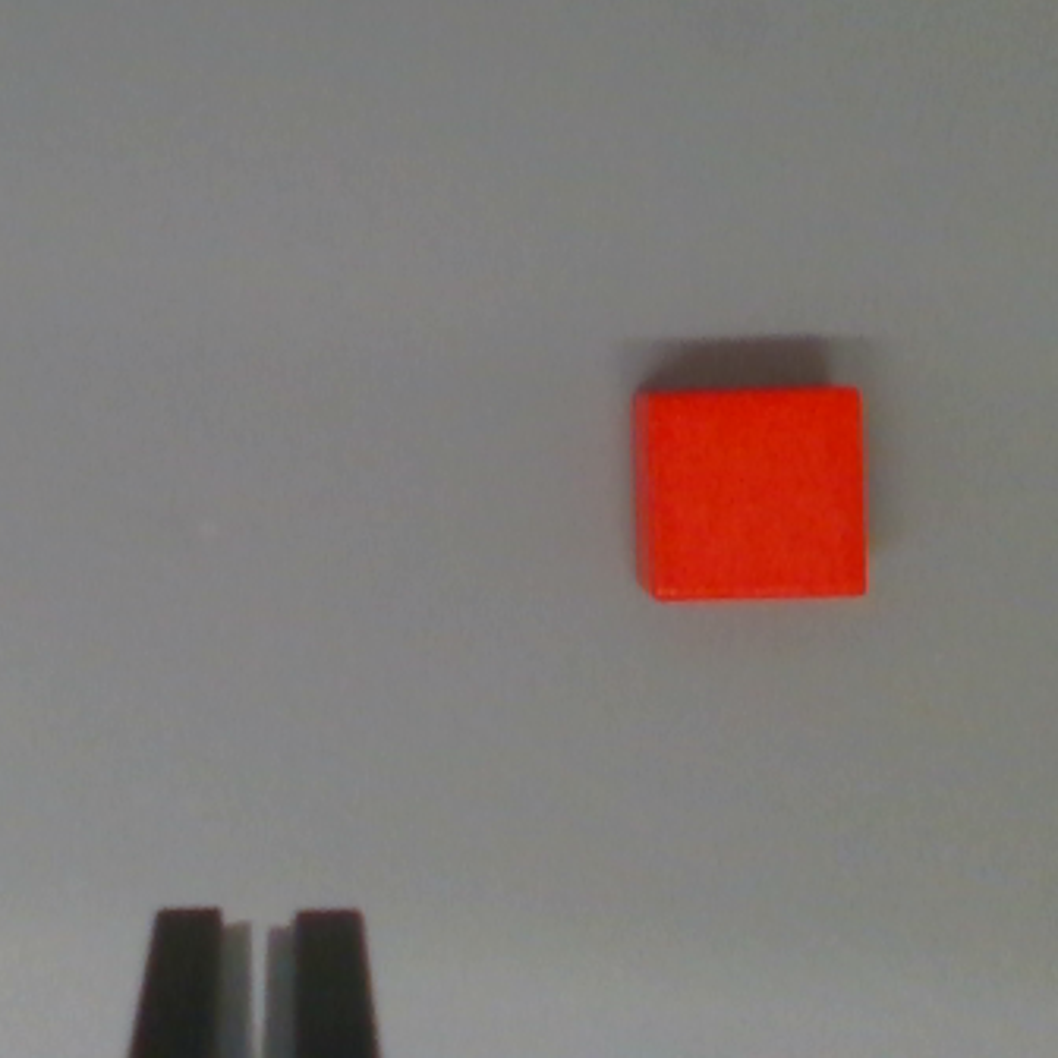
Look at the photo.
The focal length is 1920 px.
The block measures 1.9 inches across.
The distance from the camera to the block comes out to 16.0 inches.
